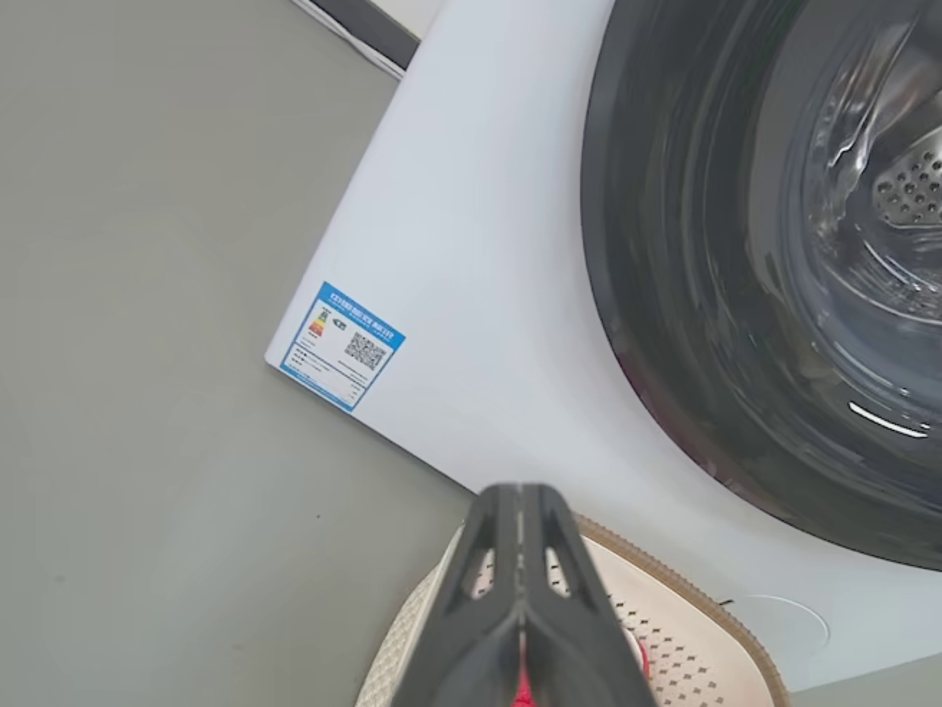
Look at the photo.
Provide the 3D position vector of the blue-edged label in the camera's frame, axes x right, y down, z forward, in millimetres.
-136, -41, 525
